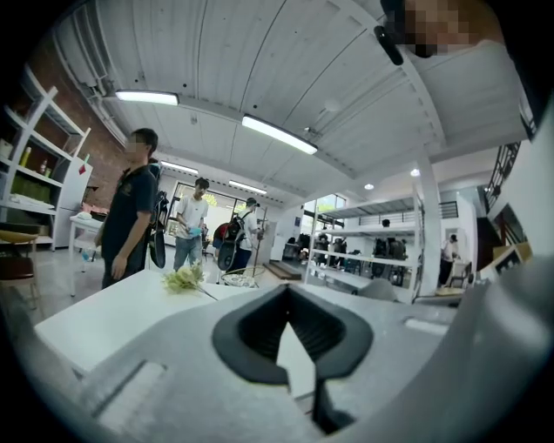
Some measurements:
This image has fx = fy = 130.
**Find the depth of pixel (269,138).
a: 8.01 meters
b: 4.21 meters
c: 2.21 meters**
c

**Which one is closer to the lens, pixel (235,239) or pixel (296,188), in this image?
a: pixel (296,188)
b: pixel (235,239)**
b

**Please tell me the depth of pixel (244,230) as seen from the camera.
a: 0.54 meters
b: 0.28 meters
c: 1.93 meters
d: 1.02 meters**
c

